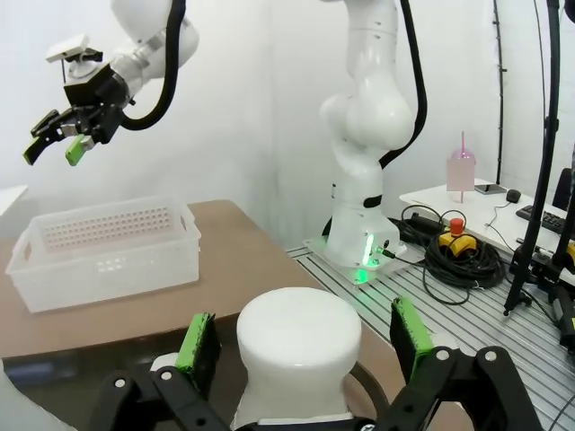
**Question:** Could you estimate how far the point at <47, 49> is from the camera?
**Answer:** approx. 35.3 in

**Question:** Give me the depth of the point at <442, 63>.
**Answer:** approx. 66.6 in

**Question:** What's the 3D distance the point at <109, 411> to the white cap at <296, 339>?
**Answer:** approx. 2.9 in

